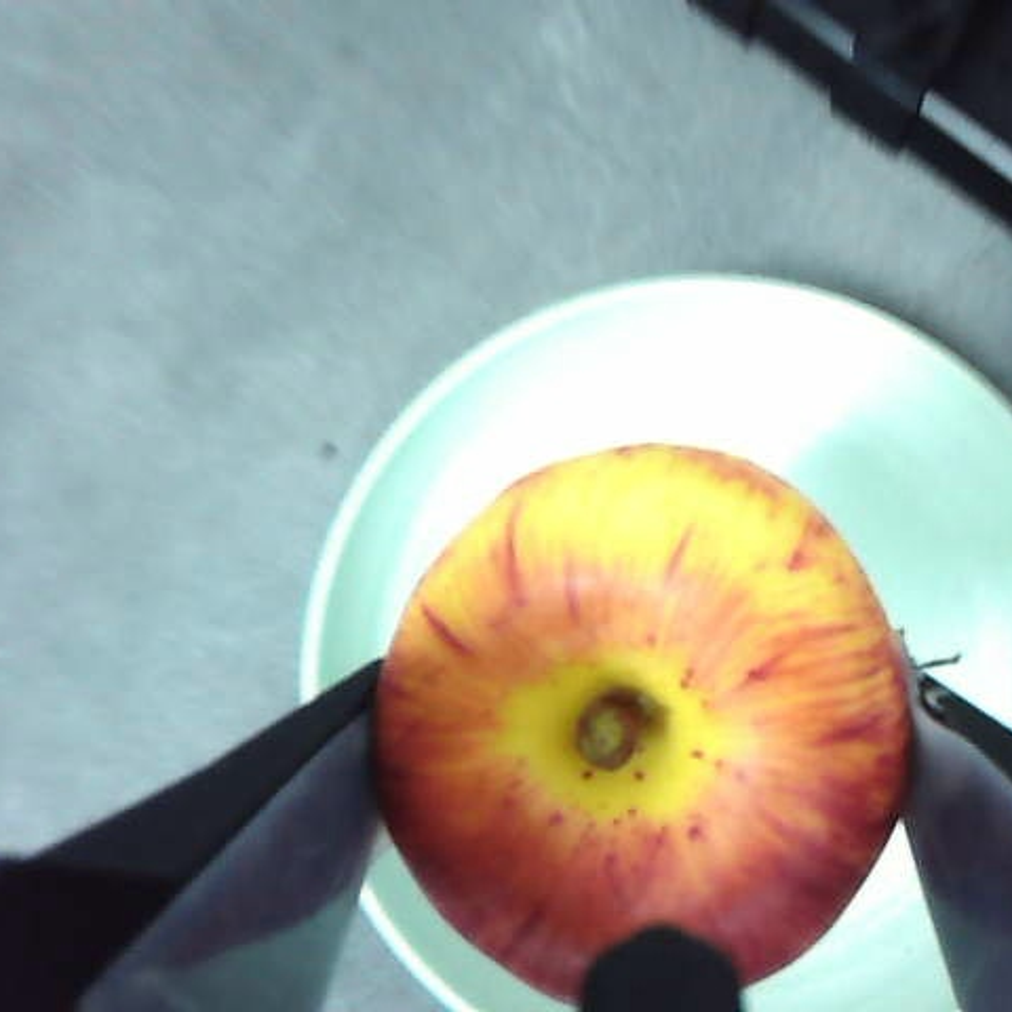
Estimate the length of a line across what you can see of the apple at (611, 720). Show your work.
Physical size ≈ 6.1 cm
Endpoints: (377, 743), (906, 693)
Size in pixels = √((906 - 377)² + (743 - 693)²) = 531 px
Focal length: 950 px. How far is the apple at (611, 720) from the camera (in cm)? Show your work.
Distance from the camera = focal length · physical size / size in pixels = 950 · 6.1 / 531 = 10.9 cm
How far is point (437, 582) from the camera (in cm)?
11.2
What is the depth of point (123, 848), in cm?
8.0
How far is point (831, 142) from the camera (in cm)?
26.6
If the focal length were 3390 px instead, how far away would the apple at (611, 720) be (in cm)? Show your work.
Distance from the camera = focal length · physical size / size in pixels = 3390 · 6.1 / 531 = 38.9 cm
